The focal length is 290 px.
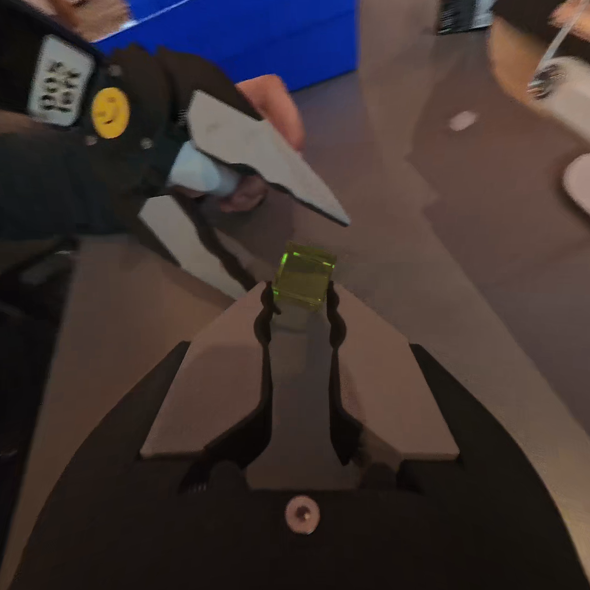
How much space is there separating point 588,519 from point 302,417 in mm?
137

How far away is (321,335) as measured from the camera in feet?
0.652

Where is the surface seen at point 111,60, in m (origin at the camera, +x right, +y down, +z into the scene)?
(-0.098, -0.125, 0.170)

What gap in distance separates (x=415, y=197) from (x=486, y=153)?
2.53 inches

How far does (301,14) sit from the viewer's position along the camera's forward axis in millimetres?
291

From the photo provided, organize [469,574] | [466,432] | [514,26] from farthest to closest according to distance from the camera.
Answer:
1. [514,26]
2. [466,432]
3. [469,574]

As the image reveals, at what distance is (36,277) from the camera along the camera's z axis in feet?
1.919

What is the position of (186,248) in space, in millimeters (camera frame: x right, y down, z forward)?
(-61, -25, 172)

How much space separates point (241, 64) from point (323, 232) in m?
0.218

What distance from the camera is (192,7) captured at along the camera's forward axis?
27.8cm

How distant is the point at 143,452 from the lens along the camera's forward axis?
0.062m

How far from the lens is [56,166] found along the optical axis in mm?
299

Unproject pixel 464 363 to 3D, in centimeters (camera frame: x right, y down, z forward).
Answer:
(9.8, 4.0, 16.4)

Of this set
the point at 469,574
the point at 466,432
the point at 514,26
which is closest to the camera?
the point at 469,574

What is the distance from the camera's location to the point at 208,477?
0.063 metres

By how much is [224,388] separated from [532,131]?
29.1 cm

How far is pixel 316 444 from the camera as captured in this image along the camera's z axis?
0.166m

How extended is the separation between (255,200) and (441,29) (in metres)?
0.279

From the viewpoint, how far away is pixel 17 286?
501 millimetres

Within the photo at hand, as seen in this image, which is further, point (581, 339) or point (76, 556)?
point (581, 339)

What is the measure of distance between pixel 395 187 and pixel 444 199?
39 mm

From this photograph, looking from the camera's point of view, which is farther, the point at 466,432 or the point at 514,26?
the point at 514,26
